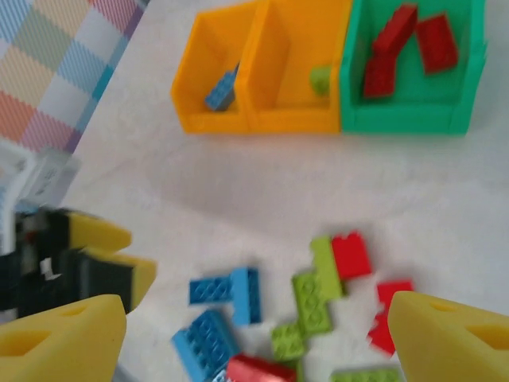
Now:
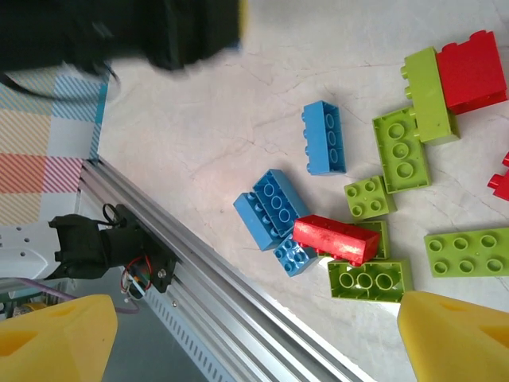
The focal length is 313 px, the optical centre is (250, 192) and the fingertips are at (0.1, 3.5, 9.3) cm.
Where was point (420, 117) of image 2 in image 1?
[323, 281]
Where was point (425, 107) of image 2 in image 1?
[326, 274]
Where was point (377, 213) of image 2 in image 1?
[295, 353]
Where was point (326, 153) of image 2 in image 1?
[248, 308]
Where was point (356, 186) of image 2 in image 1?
[279, 330]
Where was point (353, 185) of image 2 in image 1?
[276, 328]
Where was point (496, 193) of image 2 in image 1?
[373, 342]
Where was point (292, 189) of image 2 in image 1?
[225, 328]
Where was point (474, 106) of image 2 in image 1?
[355, 277]
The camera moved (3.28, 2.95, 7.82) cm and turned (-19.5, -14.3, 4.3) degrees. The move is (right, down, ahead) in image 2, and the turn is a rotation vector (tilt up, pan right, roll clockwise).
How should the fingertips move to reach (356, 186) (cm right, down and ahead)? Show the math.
Same point in image 1: (279, 330)
Lens distortion: small
With the camera's turn undone = (279, 330) rotated by (19.5, 14.3, -4.3) degrees = (362, 214)
Parallax in y = 214 - 186 = 28 px
Pixels from centre = 214 - 192 = 22 px
Depth = (focal length × move down - pixels from centre × move ahead) / parallax = (313 × 2.95 - 22 × 7.82) / 28 = (923.35 - 172.04) / 28 = 751.31 / 28 = 26.8 cm
Right of the camera = (x - centre x) × depth / focal length = (356 - 250) × 26.8 / 313 = 9.1 cm
Down from the camera = (y - centre y) × depth / focal length = (186 - 192) × 26.8 / 313 = -0.5 cm
From the fingertips = (right, down, depth) - fingertips = (9.1, -0.5, 26.8) - (0.1, 3.5, 9.3) = (9.0, -4.0, 17.5) cm
Between the fingers? no
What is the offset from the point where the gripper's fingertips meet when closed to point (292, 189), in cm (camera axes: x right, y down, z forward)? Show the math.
Same point in image 1: (225, 328)
Lens distortion: small, but the parallax is too slight for a reliable depth
Depth ≈ 31.8 cm
Right of the camera = (x - centre x) × depth / focal length = (292 - 250) × 31.8 / 313 = 4.3 cm
Down from the camera = (y - centre y) × depth / focal length = (189 - 192) × 31.8 / 313 = -0.3 cm
From the fingertips = (right, down, depth) - fingertips = (4.3, -0.3, 31.8) - (0.1, 3.5, 9.3) = (4.2, -3.8, 22.5) cm
Between the fingers? no
